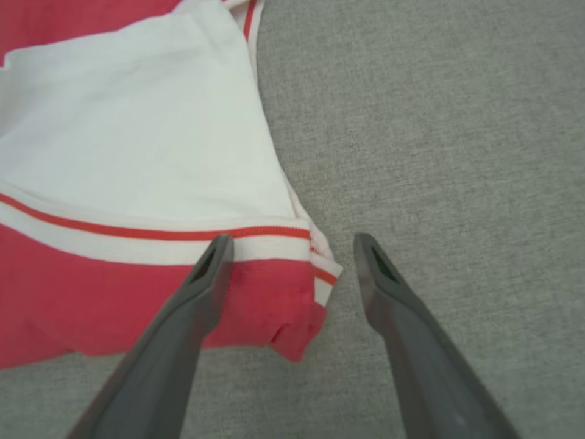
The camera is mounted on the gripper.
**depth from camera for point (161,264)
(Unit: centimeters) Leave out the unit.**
11.7

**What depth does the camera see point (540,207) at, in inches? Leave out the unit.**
4.7

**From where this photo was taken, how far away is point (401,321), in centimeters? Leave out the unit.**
7.3

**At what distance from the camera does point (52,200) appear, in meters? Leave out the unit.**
0.125

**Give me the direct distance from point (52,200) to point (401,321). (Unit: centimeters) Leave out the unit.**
14.4

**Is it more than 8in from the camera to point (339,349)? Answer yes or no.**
no

